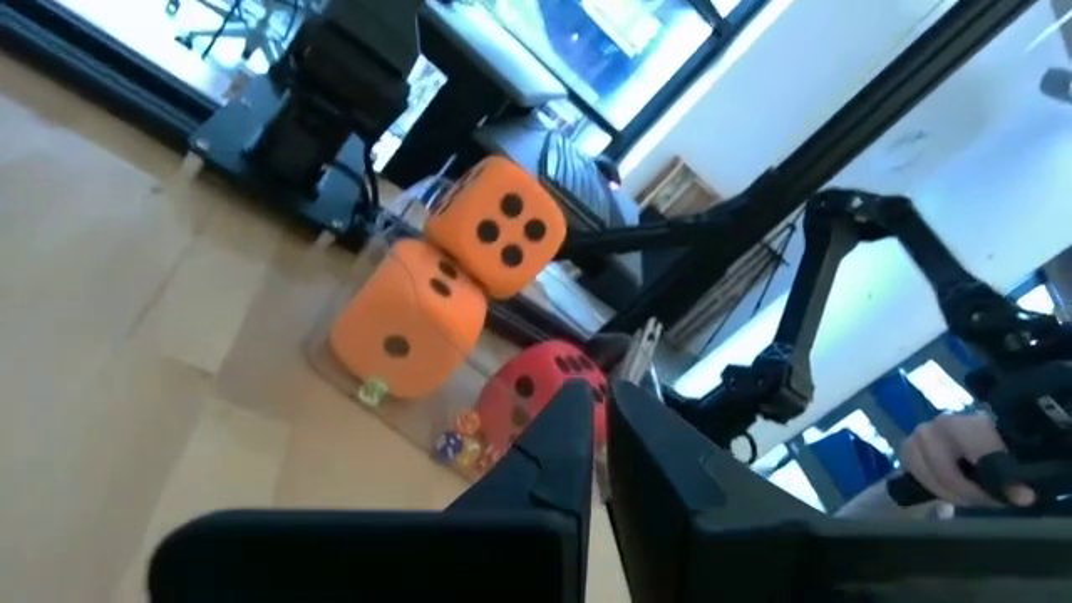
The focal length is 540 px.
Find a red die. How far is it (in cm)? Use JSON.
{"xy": [520, 391], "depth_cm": 41.5}
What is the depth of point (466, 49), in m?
0.793
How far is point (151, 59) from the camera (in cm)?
45.0
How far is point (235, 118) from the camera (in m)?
0.467
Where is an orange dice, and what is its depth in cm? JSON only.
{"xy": [496, 223], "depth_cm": 39.9}
